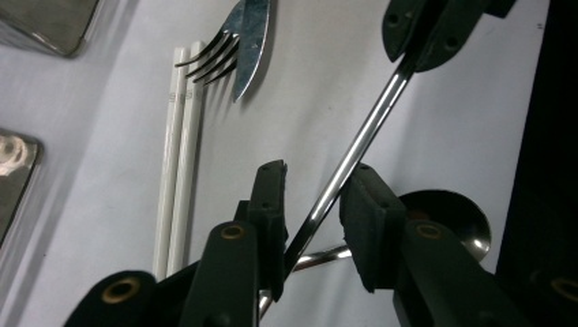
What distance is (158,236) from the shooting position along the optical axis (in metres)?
0.149

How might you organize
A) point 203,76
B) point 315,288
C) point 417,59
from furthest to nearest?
1. point 203,76
2. point 315,288
3. point 417,59

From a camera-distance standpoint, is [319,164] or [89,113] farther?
[89,113]

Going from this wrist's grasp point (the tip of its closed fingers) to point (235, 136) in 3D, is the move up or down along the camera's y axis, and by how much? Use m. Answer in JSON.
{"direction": "up", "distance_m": 0.022}

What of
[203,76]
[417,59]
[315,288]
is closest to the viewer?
[417,59]

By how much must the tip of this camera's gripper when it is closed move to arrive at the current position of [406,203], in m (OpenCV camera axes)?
(0.036, 0.008, 0.002)

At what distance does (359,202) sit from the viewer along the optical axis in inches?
3.24

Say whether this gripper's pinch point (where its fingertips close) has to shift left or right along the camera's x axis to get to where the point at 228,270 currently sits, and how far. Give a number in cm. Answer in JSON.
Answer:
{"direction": "left", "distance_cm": 2.1}

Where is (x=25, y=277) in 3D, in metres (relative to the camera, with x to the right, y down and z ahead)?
(-0.140, 0.060, 0.156)

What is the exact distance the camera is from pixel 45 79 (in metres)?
0.179

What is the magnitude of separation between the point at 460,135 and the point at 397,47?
0.074 m

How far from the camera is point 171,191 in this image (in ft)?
0.506

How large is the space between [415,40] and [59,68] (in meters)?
0.201

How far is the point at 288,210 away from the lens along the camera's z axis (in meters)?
0.144

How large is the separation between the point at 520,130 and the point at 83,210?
223 millimetres

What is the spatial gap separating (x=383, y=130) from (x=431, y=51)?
0.065m

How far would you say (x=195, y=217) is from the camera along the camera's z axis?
0.492 feet

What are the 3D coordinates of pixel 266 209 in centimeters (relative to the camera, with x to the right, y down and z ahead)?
(-0.6, 1.1, 7.3)

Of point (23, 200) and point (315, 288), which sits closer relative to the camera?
point (315, 288)

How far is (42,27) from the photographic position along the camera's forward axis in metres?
0.155

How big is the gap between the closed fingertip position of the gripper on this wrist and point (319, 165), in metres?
0.033

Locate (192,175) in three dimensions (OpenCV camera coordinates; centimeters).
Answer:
(-5.0, 0.6, 15.4)

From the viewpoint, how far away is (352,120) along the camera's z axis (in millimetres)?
147

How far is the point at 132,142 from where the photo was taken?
163 millimetres

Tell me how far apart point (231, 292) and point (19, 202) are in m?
0.179

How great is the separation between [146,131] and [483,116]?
172 mm

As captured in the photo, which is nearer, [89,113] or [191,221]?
[191,221]
